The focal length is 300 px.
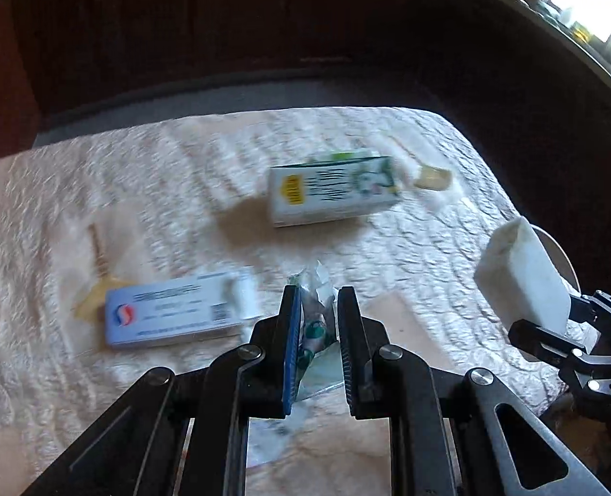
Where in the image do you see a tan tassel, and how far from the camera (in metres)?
(101, 282), 0.221 metres

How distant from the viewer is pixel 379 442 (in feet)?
0.629

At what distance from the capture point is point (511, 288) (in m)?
0.138

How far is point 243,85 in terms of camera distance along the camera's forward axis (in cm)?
120.9

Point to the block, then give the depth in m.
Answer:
[523, 277], 0.138 m

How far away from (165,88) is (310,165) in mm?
1155

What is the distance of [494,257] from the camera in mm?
147

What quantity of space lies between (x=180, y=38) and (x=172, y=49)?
58mm

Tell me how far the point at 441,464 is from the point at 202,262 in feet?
0.788

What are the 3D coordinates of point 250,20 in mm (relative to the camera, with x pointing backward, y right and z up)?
(-927, -233, 893)

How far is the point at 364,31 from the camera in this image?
1.135 m

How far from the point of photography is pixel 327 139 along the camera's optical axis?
35.2cm

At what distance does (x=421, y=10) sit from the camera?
107.9 centimetres

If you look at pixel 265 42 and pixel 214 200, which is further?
pixel 265 42

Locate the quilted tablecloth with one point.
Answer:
(55, 224)

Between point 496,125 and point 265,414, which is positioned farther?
point 496,125

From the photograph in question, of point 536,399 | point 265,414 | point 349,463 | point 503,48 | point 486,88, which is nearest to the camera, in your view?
point 265,414

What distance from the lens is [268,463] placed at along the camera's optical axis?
17.3cm

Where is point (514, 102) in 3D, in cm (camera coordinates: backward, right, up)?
(-99.8, 94.3, 64.5)

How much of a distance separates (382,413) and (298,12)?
135.0 cm
